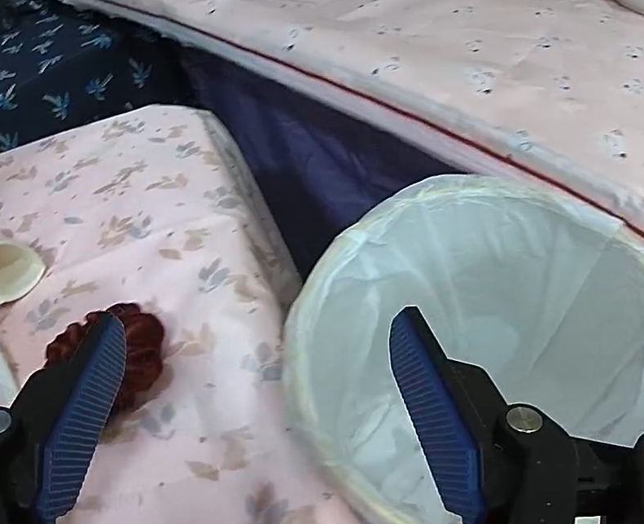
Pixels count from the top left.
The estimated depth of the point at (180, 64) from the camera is 0.825 meters.
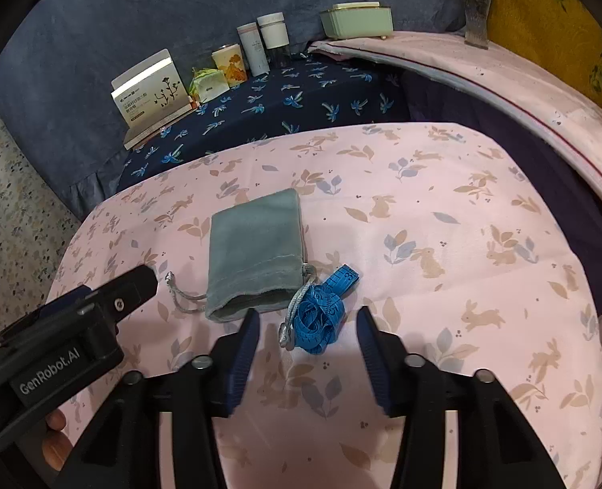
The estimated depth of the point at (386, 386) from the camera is 0.067 meters.
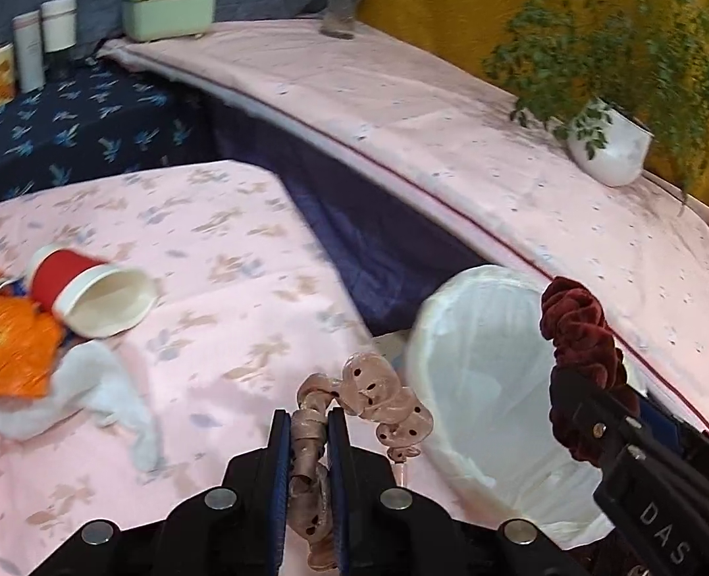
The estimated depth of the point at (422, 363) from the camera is 0.277 meters.
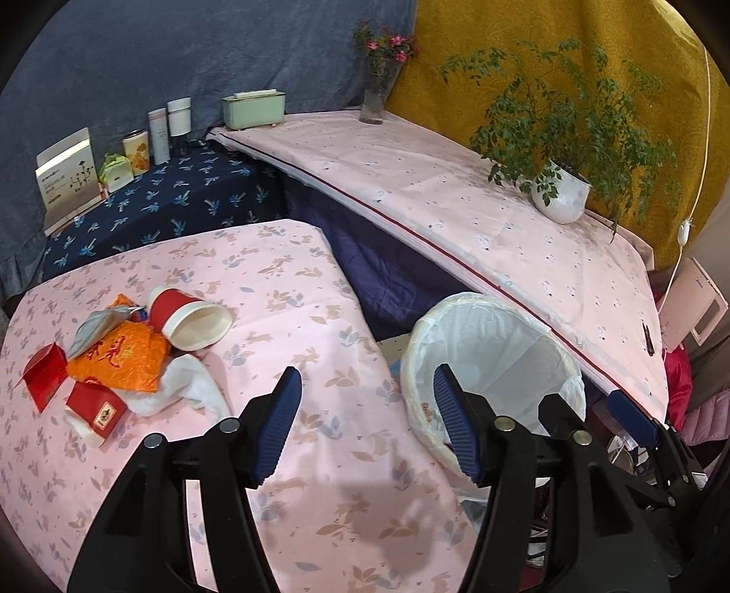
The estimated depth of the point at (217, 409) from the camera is 0.224 meters.
